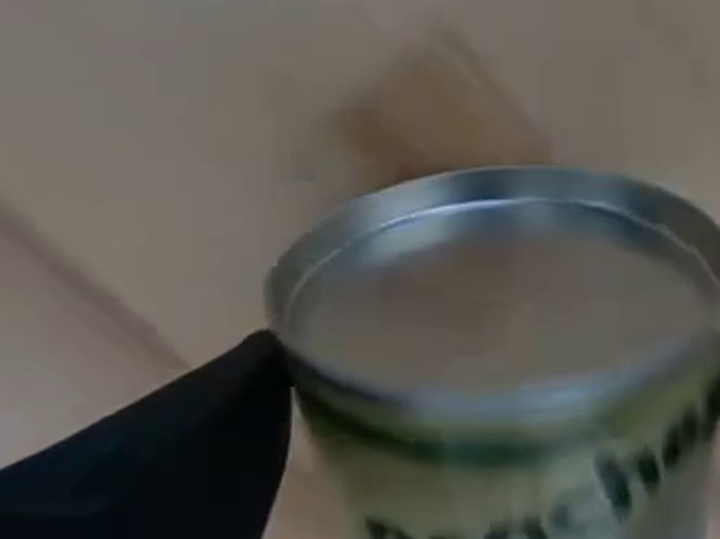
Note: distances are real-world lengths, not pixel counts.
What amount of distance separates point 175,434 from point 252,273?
77 millimetres

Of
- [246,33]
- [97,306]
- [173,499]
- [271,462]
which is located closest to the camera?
[173,499]

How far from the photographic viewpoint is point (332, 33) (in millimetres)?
120

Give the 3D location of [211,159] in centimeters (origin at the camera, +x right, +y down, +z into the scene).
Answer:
(-2.8, -2.1, 13.6)

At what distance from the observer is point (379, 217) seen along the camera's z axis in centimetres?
12.4

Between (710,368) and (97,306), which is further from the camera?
(97,306)

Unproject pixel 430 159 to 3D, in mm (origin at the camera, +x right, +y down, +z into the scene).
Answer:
(13, -21, 129)

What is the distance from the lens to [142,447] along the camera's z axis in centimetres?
7.1

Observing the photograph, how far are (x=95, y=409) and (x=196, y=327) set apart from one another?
3.8 cm

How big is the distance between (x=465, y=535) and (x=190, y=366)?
3.63 inches

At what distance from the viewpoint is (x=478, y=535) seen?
0.087 meters

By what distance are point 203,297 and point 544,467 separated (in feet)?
0.301

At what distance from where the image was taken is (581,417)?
0.080 metres

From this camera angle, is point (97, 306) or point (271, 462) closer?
point (271, 462)

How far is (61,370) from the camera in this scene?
17.0 centimetres

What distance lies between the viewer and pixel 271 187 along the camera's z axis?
0.137 metres

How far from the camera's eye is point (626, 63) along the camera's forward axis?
0.114 metres
